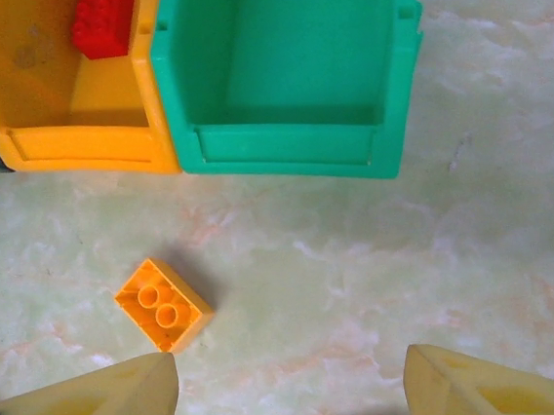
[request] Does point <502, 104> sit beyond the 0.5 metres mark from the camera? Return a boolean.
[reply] False
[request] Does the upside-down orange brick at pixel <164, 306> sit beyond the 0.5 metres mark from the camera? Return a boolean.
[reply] False
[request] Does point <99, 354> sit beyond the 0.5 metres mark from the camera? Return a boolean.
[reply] False
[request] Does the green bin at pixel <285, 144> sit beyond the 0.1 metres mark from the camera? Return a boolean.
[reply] True
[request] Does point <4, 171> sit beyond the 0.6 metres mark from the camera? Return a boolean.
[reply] False
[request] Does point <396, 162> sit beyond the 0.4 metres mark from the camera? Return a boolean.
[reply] False
